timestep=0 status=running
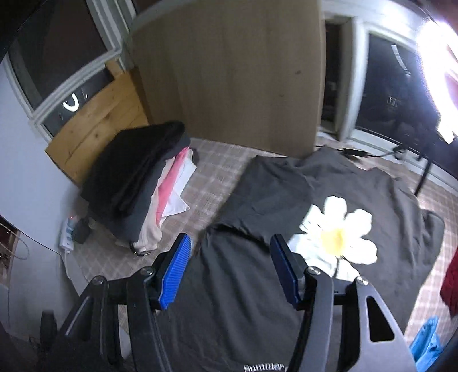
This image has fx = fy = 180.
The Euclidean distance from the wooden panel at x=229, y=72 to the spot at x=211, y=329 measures 492 millimeters.
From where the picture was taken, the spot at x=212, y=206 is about 373 millimeters away.
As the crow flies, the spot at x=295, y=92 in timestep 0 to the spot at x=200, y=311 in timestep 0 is 436 millimeters.
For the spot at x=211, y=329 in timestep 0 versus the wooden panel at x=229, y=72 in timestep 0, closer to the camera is the spot at x=211, y=329 in timestep 0.
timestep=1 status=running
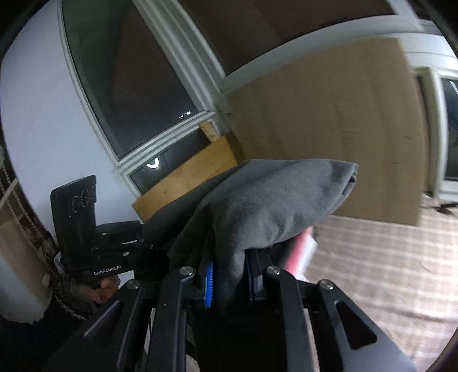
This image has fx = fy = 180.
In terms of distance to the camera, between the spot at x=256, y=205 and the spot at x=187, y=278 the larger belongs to the spot at x=256, y=205.
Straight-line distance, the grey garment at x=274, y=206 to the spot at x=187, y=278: 68 millimeters.
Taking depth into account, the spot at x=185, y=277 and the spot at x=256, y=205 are 61 millimeters apart.
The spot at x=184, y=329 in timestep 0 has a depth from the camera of 228 millimeters.
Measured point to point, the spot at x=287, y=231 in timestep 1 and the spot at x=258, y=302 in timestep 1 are 53 millimeters apart.
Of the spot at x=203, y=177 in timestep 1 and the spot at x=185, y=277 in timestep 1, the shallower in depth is the spot at x=185, y=277 in timestep 1.
